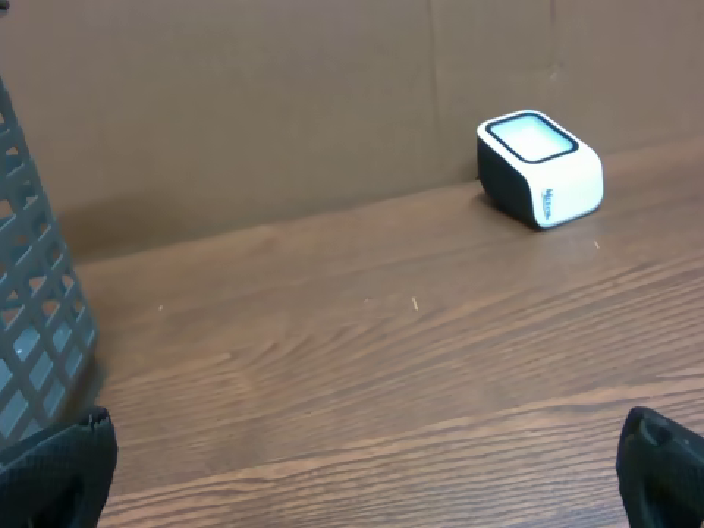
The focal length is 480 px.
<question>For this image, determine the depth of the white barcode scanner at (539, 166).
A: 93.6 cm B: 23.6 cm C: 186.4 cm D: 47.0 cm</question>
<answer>D</answer>
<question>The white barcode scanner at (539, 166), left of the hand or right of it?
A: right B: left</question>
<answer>A</answer>
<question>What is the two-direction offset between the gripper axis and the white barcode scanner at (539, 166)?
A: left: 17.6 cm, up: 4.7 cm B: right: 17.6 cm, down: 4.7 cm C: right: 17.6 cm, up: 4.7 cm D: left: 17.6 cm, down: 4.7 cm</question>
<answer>B</answer>
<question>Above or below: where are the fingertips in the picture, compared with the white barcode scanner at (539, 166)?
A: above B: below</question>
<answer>B</answer>
